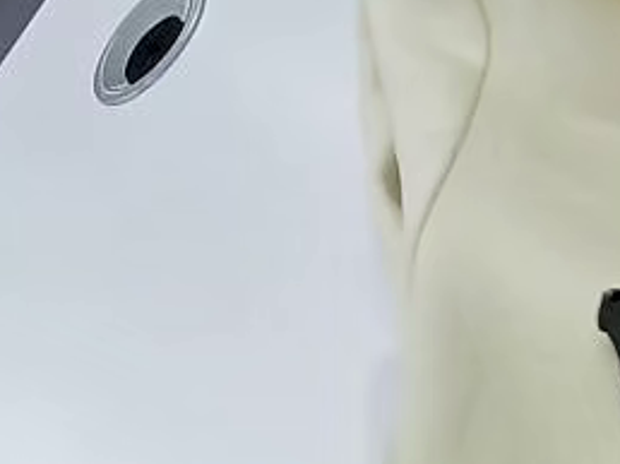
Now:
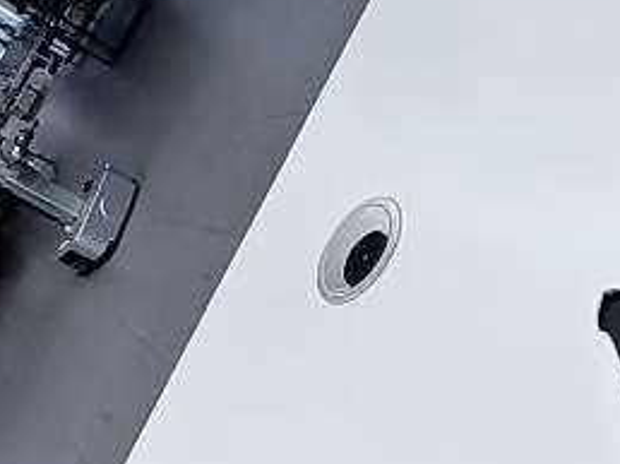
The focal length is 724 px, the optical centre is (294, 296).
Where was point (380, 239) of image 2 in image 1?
[176, 25]
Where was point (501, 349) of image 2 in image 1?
[278, 161]
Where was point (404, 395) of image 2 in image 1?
[159, 215]
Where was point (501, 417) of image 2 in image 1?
[261, 243]
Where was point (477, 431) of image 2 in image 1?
[230, 260]
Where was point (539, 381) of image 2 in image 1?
[314, 200]
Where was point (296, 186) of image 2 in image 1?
out of view
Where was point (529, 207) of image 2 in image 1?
out of view
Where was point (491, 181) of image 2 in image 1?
out of view
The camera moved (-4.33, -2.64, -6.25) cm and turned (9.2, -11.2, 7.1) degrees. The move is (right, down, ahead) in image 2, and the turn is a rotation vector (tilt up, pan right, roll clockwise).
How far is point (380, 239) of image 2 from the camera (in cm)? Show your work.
Same point in image 1: (176, 25)
Lens distortion: small
Corrected for the turn = (176, 25) rotated by (-9.2, 11.2, -7.1) degrees = (297, 161)
Disparity in x = 297 - 380 = -83 px
Pixels from centre = 297 - 294 = 3 px
Depth = (focal length * move right - pixels from centre * move ahead) / disparity = (724 * (-4.33) - 3 * (-6.25)) / (-83) = (-3134.92 - (-18.75)) / (-83) = -3116.17 / (-83) = 37.5 cm
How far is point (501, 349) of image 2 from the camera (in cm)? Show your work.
Same point in image 1: (278, 161)
Lens distortion: small
Corrected for the turn = (278, 161) rotated by (-9.2, 11.2, -7.1) degrees = (410, 272)
Disparity in x = 410 - 501 = -91 px
Pixels from centre = 410 - 294 = 116 px
Depth = (focal length * move right - pixels from centre * move ahead) / disparity = (724 * (-4.33) - 116 * (-6.25)) / (-91) = (-3134.92 - (-725)) / (-91) = -2409.92 / (-91) = 26.5 cm
